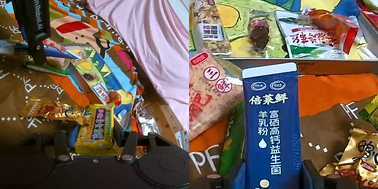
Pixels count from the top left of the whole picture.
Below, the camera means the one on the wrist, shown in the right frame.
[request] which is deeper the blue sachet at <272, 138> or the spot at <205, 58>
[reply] spot at <205, 58>
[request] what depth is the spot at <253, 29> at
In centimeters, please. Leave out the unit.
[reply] 36.7
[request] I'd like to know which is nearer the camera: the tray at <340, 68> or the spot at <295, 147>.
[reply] spot at <295, 147>
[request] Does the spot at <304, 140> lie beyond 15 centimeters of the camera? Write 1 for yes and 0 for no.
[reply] 1
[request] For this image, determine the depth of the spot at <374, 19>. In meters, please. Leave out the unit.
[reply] 0.483
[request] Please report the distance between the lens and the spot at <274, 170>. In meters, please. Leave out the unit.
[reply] 0.132
